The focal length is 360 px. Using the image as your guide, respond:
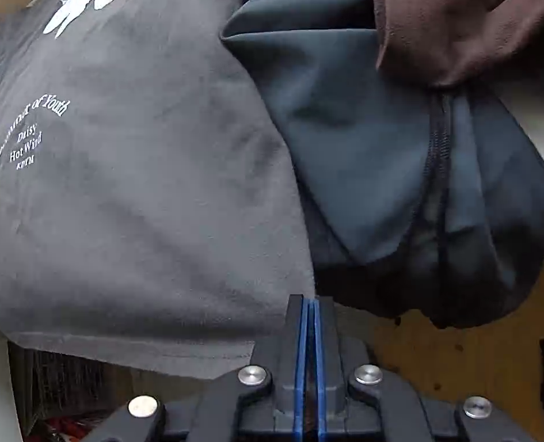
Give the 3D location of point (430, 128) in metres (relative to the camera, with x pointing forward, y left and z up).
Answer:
(0.146, -0.072, 0.042)

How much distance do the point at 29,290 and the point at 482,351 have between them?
646 millimetres

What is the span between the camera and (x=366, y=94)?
157 mm

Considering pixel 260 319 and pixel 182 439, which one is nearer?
pixel 182 439

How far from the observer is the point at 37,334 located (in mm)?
170

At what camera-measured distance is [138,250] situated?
15.7 cm

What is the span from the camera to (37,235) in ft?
0.598

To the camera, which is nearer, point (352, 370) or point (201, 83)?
point (352, 370)

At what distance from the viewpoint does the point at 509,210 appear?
0.443ft

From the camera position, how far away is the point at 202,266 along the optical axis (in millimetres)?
148

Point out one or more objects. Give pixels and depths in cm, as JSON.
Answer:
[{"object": "black garment", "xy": [403, 175], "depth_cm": 15.0}, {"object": "grey T-shirt", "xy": [126, 175], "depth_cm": 17.5}]

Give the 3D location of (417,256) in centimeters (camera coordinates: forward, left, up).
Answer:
(15.4, -6.7, -1.7)

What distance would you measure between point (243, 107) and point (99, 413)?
1250mm

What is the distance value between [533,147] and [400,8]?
0.299 ft

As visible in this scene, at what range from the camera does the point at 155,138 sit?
180mm

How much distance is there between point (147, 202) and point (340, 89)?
0.354 ft

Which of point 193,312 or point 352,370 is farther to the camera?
point 193,312

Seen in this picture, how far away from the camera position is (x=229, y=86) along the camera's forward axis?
180 millimetres
